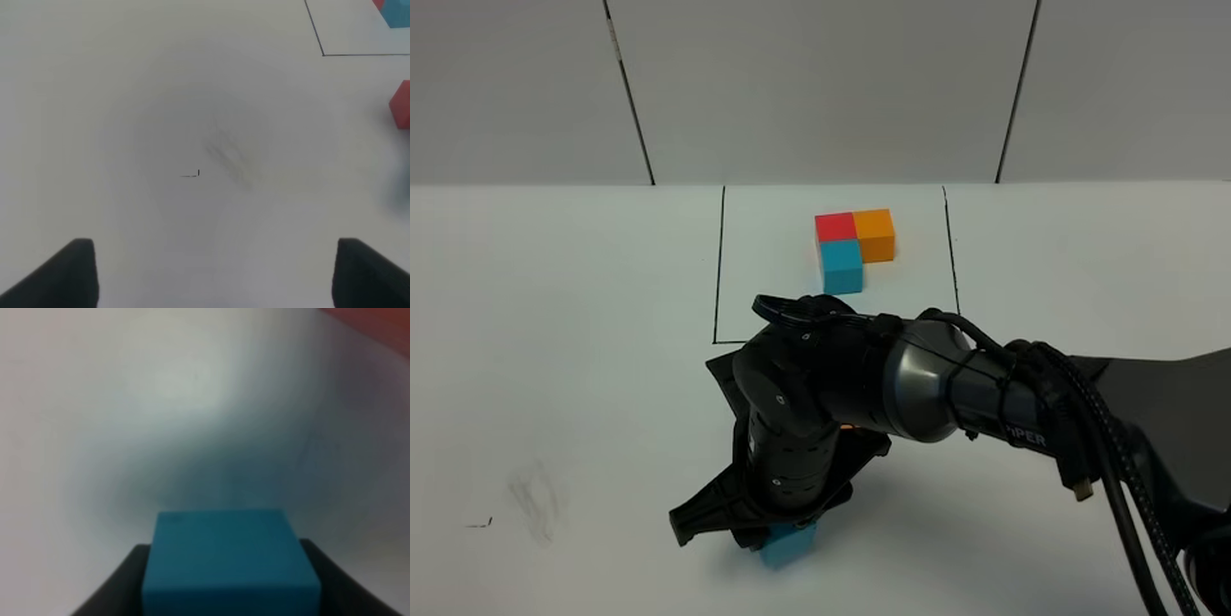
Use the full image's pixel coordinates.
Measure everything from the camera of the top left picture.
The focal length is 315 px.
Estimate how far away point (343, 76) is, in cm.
39.6
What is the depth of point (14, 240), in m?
0.28
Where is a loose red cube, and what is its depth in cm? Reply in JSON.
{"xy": [402, 106], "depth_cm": 35.2}
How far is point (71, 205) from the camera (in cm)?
30.2
